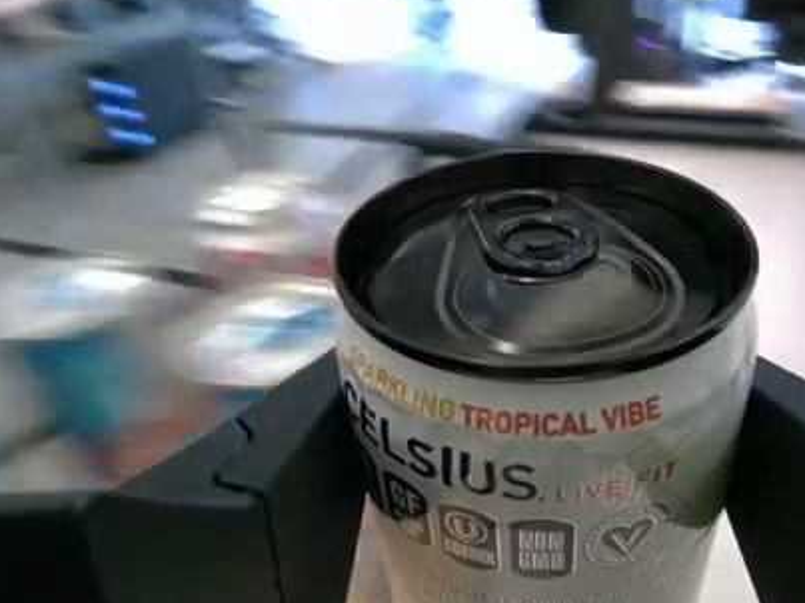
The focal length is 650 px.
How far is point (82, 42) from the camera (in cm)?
273.3
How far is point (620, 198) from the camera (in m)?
0.094
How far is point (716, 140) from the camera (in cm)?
70.5
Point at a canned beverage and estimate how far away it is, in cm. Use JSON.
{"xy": [542, 392], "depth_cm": 6.6}
